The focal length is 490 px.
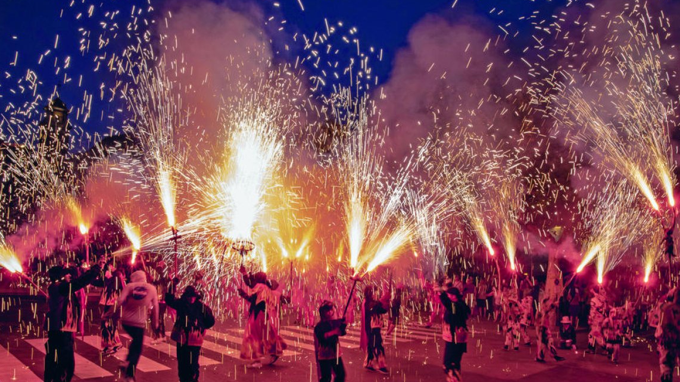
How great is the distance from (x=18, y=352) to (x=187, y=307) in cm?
521

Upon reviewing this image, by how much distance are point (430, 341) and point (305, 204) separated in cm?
1380

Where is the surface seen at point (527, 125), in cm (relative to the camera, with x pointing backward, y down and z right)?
(-1628, -218, 622)

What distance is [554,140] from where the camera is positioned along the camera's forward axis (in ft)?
52.1

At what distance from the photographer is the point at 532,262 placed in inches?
954

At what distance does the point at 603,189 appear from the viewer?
52.2 feet

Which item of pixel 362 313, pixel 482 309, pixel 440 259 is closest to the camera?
pixel 362 313

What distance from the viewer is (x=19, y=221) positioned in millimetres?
28109

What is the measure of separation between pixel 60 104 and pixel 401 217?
43428 mm

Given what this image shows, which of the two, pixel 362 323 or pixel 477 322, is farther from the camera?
pixel 477 322

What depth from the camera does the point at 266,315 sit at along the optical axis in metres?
10.0

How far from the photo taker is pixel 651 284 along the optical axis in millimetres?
17044

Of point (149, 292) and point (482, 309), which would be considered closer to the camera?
point (149, 292)

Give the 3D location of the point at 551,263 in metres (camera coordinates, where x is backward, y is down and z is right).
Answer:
(-17.37, 2.56, 7.49)

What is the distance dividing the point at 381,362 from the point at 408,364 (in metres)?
1.11

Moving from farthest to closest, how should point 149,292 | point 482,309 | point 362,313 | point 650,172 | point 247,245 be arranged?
point 482,309 → point 247,245 → point 650,172 → point 362,313 → point 149,292

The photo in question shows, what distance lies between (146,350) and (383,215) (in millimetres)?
17569

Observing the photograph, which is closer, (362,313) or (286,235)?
(362,313)

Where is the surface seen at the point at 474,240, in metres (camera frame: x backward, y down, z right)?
(-27.82, 2.78, 7.64)

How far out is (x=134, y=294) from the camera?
7730 mm

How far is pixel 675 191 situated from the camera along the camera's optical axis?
48.2 ft

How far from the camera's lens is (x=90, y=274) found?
6742mm

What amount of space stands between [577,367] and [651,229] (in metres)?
10.4
